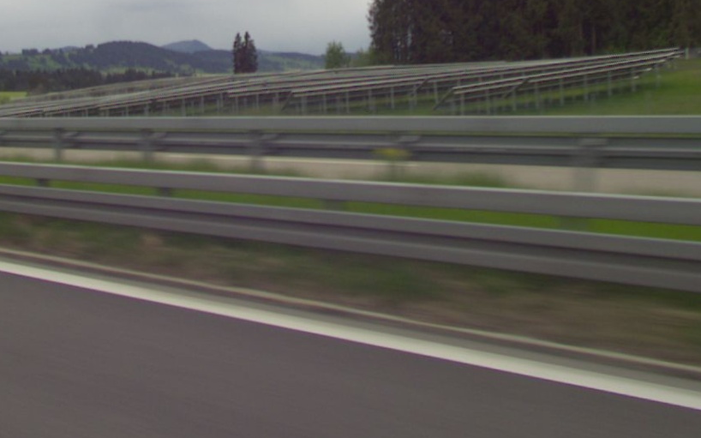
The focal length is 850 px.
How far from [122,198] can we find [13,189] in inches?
69.4

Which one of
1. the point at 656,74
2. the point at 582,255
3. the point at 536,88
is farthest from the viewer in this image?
the point at 656,74

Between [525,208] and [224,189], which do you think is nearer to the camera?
[525,208]

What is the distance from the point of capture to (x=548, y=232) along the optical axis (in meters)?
6.12

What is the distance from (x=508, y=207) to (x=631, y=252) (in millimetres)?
910

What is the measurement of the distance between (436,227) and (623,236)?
4.59 feet

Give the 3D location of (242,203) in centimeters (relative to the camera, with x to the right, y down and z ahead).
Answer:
(-110, -15, 871)

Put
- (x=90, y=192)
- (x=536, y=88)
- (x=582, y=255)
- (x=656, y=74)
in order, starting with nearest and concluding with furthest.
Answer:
1. (x=582, y=255)
2. (x=90, y=192)
3. (x=536, y=88)
4. (x=656, y=74)

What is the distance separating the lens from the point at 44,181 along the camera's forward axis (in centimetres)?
949

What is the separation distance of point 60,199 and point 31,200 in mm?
502

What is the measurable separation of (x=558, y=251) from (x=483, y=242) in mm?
634

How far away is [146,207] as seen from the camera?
27.1 feet

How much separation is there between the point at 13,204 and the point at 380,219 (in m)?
4.73

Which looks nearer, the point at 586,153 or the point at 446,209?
the point at 446,209

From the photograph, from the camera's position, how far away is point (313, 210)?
8.14 m

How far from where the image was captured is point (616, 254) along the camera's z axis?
19.7ft

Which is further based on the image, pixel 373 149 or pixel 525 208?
pixel 373 149

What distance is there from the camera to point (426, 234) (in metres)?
6.69

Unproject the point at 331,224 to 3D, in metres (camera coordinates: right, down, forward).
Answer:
(-0.17, 0.04, 7.09)

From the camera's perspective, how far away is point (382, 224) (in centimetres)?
681

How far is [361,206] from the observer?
8.31 m

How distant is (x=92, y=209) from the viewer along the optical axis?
8.66 metres

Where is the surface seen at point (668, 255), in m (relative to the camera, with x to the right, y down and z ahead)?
(1.93, 0.19, 5.82)
